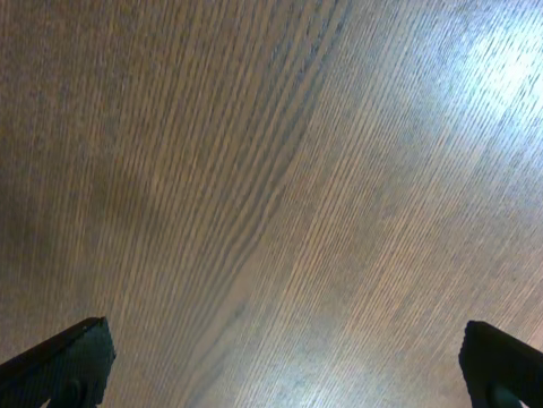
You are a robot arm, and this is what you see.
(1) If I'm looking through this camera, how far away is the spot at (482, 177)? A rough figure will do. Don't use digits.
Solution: twenty centimetres
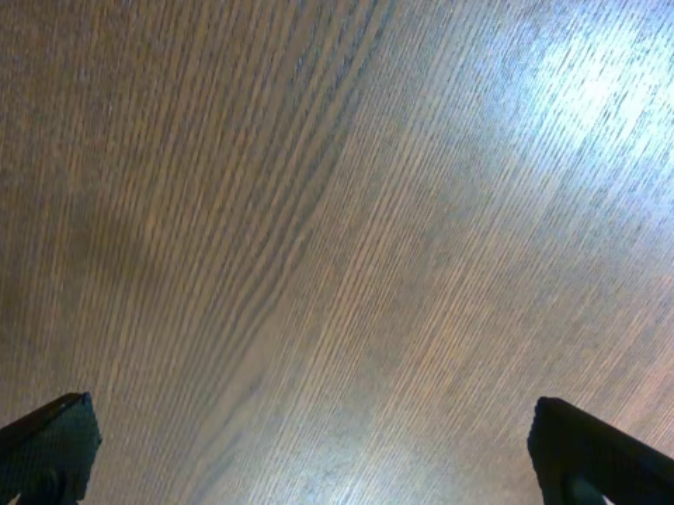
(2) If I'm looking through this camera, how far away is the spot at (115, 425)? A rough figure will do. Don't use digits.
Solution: twenty-one centimetres
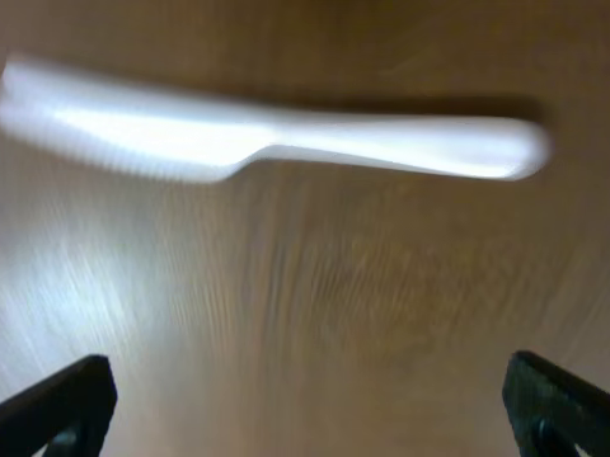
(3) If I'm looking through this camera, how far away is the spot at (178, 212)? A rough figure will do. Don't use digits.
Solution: fifteen centimetres
